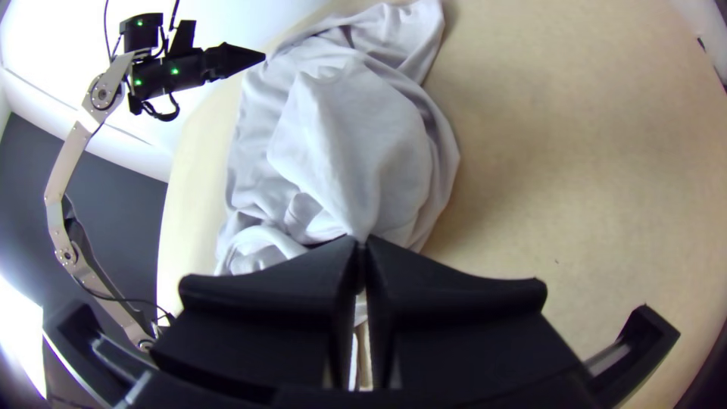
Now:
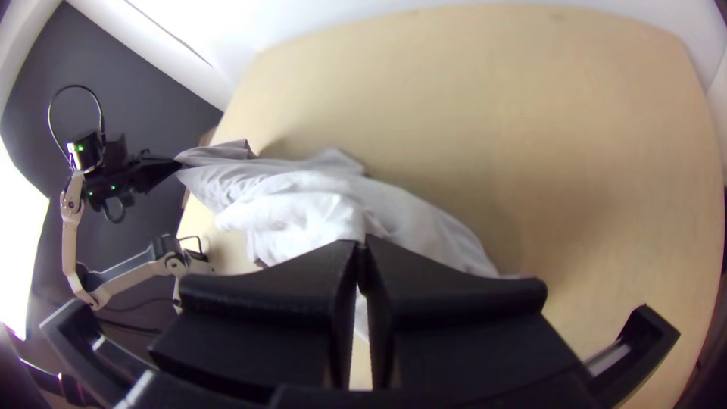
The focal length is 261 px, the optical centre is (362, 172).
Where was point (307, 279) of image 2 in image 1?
on the gripper
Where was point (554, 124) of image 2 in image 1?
[445, 61]
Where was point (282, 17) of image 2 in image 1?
hidden
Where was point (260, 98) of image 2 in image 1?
[187, 162]
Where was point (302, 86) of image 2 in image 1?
[212, 137]
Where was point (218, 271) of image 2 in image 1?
hidden
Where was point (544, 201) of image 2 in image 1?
[458, 155]
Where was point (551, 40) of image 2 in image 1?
out of view
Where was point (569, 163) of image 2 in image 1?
[477, 95]
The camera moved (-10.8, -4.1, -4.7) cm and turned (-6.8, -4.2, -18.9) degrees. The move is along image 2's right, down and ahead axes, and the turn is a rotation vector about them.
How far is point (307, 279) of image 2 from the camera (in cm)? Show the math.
Same point in image 1: it moves with the camera, so can't triangulate
Depth by eye ≈ 5.2 cm
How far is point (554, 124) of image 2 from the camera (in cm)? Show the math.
Same point in image 1: (445, 61)
Lens distortion: too large to triangulate
Depth by eye ≈ 26.0 cm
